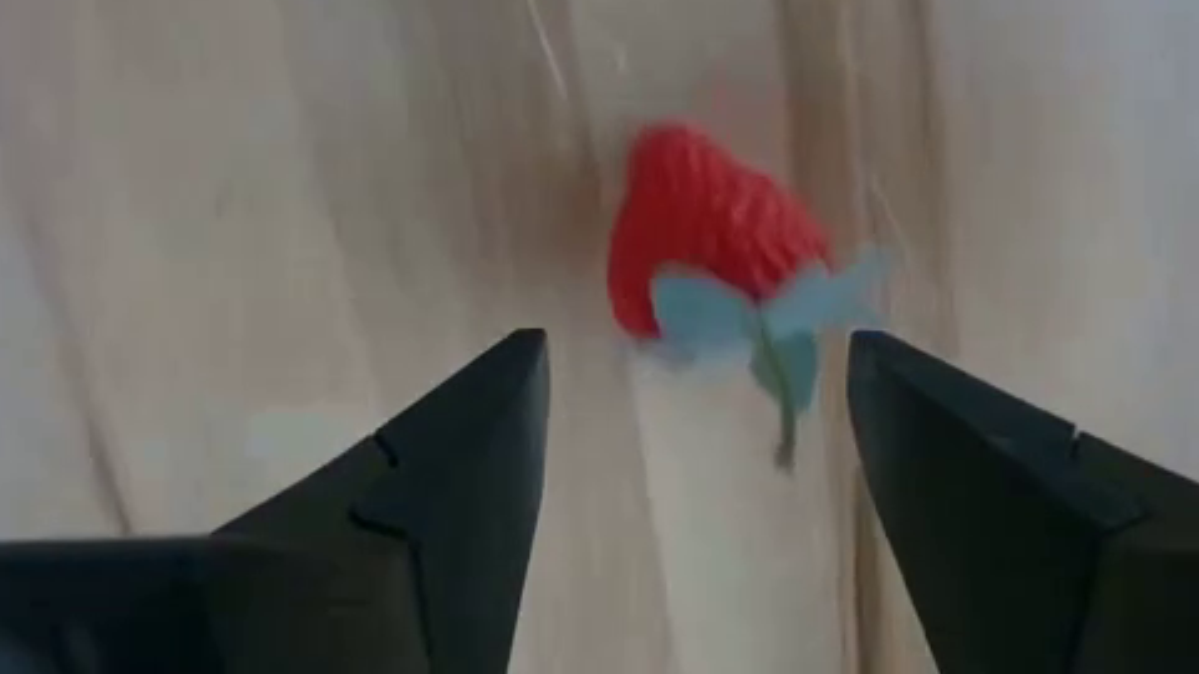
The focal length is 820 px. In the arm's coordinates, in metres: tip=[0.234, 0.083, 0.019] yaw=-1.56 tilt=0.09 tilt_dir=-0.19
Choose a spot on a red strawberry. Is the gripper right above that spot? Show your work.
Red strawberry: pixel (710, 217)
Where the gripper would land: (708, 315)
Gap right in the image ≈ 0.000 m
Gap up in the image ≈ 0.016 m
Image right, in the arm's axes = (cos(yaw), sin(yaw)) = (cos(-1.56), sin(-1.56)) = (0.011, -1.000)
Image up, in the arm's axes = (-sin(yaw), cos(yaw)) = (1.000, 0.011)
Move = gap right × image right + gap up × image up = 0.000 × (0.011, -1.000) + 0.016 × (1.000, 0.011) = (0.016, 0.000) m
New position = tip + move = (0.234, 0.083) + (0.016, 0.000) = (0.250, 0.083) m
Length of the move = √(0.016² + 0.000²) = 0.016 m
Lined up (within 0.02 m)? 0.016 < 0.02, so yes
